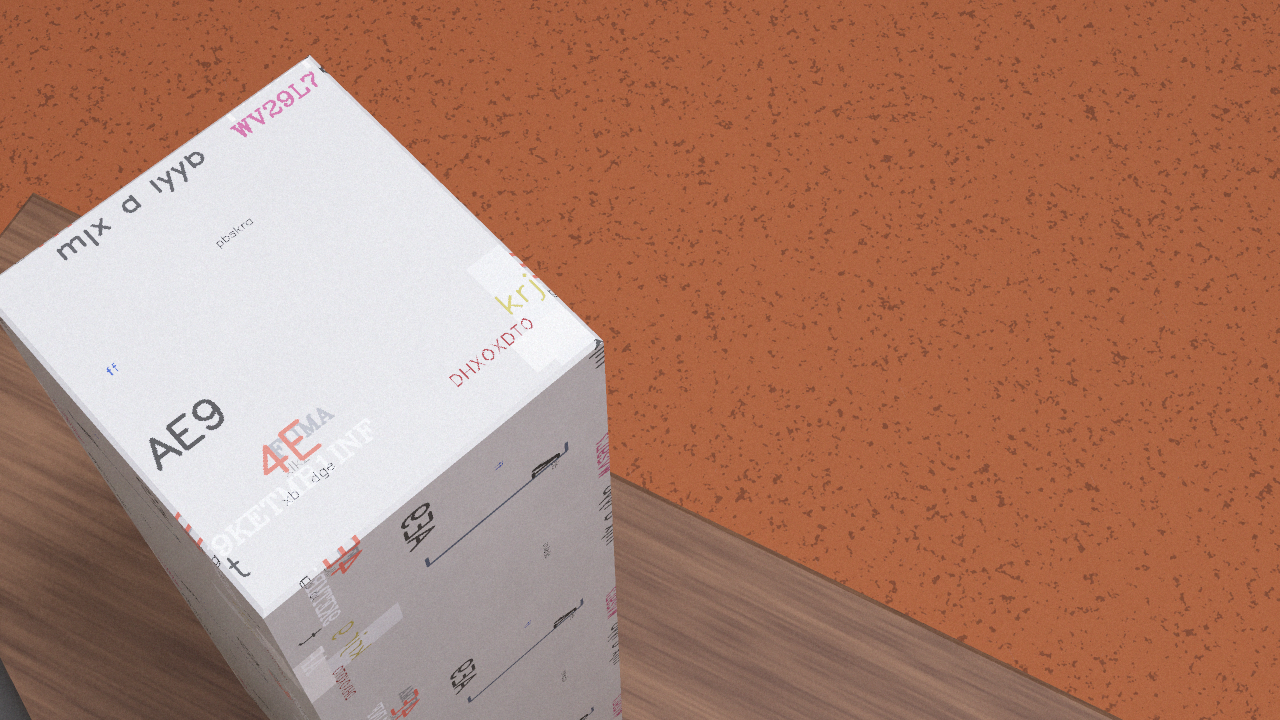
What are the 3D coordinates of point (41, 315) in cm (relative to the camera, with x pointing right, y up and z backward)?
(-8.9, 0.7, -27.9)

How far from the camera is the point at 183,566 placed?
0.33m

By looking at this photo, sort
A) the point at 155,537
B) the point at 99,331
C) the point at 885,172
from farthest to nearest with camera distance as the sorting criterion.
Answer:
the point at 885,172, the point at 155,537, the point at 99,331

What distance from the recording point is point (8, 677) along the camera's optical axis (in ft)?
1.21

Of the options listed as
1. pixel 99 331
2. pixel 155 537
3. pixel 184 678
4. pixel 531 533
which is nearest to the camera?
pixel 99 331

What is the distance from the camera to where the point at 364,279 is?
0.924ft

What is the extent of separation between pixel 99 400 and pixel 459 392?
0.172 ft

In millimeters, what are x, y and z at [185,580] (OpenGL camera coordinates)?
(-86, -42, -354)

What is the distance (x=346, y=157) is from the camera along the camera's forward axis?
0.956ft

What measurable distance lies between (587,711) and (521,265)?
0.572ft

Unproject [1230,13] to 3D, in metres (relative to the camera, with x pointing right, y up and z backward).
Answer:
(0.520, 0.305, -1.649)

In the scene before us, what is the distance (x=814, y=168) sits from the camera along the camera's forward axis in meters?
1.58

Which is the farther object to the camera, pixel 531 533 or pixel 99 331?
pixel 531 533

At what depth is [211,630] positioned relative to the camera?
40.3 cm

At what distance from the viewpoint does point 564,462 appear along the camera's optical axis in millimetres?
302

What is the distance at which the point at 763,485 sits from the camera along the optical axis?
145.1 cm

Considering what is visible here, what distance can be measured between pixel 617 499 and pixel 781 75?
117.0cm

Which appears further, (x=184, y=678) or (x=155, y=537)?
(x=184, y=678)

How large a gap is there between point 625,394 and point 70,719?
102.8 cm

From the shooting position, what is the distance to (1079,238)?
1548mm

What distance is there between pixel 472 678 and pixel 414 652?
36 millimetres

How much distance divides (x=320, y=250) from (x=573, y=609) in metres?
0.11
